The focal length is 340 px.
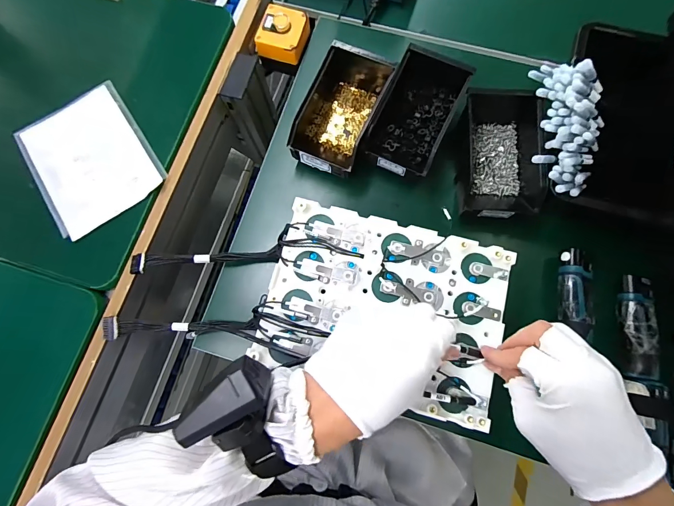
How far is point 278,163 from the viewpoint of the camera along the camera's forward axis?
543 mm

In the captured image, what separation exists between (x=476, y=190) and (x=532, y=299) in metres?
0.17

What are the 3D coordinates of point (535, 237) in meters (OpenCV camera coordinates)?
(0.289, -0.022, 0.502)

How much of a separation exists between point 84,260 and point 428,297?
1.550ft

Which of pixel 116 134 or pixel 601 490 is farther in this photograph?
pixel 116 134

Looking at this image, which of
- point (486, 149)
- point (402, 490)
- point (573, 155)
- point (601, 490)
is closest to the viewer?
point (601, 490)

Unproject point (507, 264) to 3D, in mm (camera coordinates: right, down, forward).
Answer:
(173, 12, 349)

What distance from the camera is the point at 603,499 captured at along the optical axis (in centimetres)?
24.0

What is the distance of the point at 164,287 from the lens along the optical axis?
549mm

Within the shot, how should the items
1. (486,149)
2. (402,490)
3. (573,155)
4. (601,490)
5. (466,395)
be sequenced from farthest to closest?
(486,149) → (402,490) → (573,155) → (466,395) → (601,490)

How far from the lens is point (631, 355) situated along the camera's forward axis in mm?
437

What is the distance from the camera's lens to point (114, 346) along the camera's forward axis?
470 mm

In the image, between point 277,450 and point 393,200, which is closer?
point 277,450

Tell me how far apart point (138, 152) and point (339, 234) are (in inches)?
13.73

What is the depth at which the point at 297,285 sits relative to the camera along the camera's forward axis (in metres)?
0.35

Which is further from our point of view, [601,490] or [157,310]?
[157,310]

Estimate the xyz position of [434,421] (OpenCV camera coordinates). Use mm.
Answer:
(89, 154, 315)

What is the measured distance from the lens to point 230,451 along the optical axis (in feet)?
0.80

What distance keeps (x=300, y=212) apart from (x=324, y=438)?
0.22 meters

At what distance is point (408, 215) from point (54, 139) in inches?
20.67

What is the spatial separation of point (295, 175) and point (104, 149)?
276 millimetres

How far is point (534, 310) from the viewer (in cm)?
47.6

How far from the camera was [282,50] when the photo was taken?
555 millimetres
